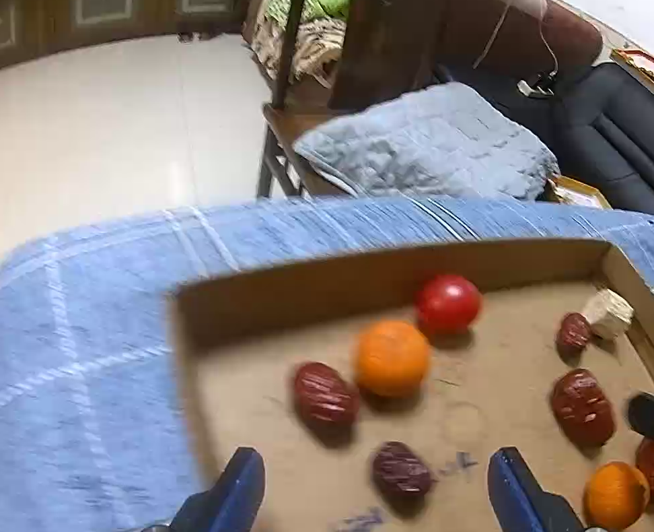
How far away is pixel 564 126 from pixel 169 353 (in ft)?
5.078

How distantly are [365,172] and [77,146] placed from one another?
1.468 metres

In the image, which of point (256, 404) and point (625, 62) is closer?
point (256, 404)

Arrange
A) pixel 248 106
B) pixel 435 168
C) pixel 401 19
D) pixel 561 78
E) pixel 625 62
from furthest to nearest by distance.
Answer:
1. pixel 248 106
2. pixel 561 78
3. pixel 625 62
4. pixel 401 19
5. pixel 435 168

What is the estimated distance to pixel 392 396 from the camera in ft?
0.562

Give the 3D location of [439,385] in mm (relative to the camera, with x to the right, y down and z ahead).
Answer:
(52, 55, 181)

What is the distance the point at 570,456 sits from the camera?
0.545 feet

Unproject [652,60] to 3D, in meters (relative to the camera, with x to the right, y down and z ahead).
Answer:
(1.197, -0.893, 1.096)

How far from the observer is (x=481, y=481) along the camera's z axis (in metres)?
0.150

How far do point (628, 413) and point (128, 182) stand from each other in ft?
5.227

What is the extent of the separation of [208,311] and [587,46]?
182.4 cm

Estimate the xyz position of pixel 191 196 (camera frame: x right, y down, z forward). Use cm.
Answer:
(-48.2, -26.0, 141.4)

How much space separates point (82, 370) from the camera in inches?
5.73

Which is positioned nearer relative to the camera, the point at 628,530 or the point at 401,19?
the point at 628,530

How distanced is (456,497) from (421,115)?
75.2 cm

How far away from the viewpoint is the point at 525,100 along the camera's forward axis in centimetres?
128.2

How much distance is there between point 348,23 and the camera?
80.8cm

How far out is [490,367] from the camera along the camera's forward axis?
0.194m

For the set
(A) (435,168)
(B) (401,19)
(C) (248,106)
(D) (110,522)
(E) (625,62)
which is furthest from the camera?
(C) (248,106)

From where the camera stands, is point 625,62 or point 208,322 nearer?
point 208,322

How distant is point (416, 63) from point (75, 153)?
1380 millimetres

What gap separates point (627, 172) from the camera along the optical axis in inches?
42.54

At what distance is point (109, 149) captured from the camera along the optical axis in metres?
1.527
